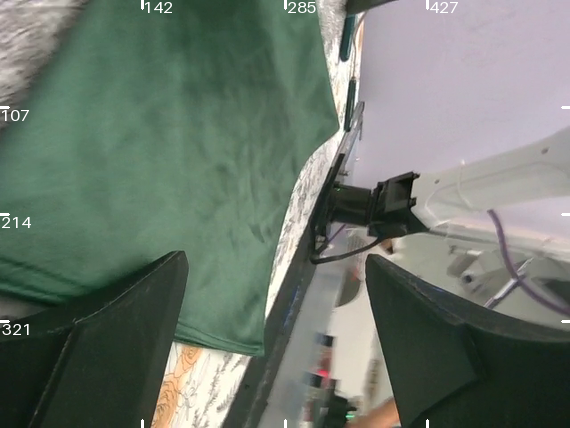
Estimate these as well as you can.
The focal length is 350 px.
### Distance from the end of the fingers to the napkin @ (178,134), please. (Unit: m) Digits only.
0.071

